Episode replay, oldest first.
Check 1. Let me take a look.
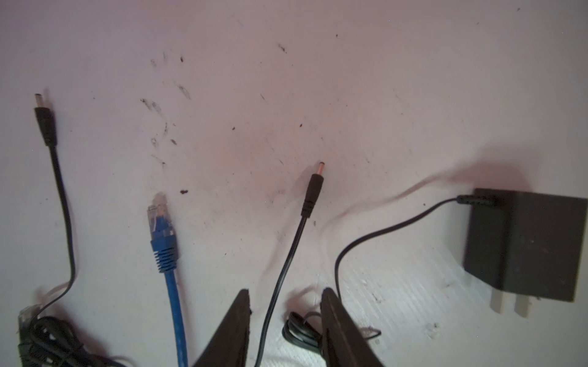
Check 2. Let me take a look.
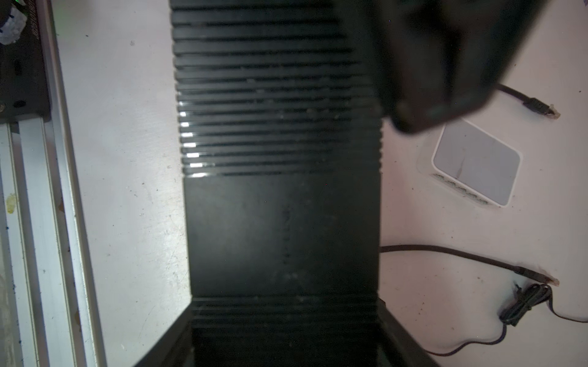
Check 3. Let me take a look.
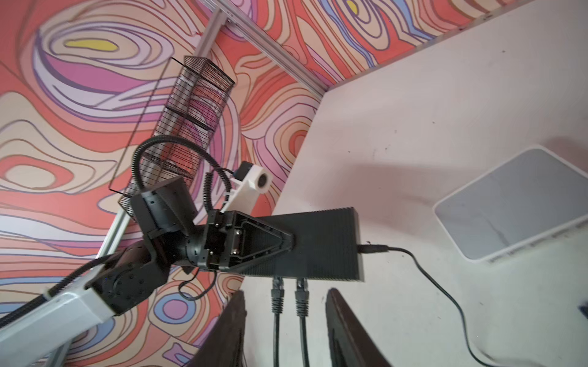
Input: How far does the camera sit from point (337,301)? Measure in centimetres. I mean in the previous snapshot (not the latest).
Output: Approx. 6.9 centimetres
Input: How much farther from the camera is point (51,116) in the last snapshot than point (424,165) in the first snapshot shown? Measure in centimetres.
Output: 35.0 centimetres
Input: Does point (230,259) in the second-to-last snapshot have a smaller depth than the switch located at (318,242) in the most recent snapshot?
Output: Yes
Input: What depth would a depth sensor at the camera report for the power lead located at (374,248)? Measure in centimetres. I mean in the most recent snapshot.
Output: Approx. 20.6 centimetres
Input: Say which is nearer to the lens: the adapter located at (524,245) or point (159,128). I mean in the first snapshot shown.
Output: The adapter located at (524,245)
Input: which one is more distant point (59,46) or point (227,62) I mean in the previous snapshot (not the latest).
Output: Point (59,46)
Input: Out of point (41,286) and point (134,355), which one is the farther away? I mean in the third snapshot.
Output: Point (134,355)
